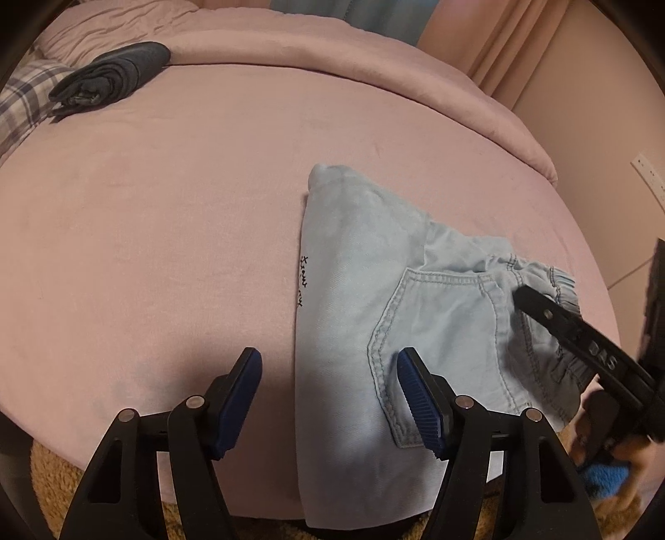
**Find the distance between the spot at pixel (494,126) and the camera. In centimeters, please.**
Roughly 50.6 cm from the viewpoint.

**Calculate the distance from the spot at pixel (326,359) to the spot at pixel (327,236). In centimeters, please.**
Looks like 7.5 cm.

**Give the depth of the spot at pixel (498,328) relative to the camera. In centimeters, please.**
I'd say 15.5 cm.

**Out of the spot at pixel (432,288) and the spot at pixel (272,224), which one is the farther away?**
Looks like the spot at pixel (272,224).

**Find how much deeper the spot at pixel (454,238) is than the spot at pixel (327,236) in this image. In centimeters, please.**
It's 2.8 cm deeper.

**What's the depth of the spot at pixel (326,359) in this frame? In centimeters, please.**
Estimated at 11.7 cm.

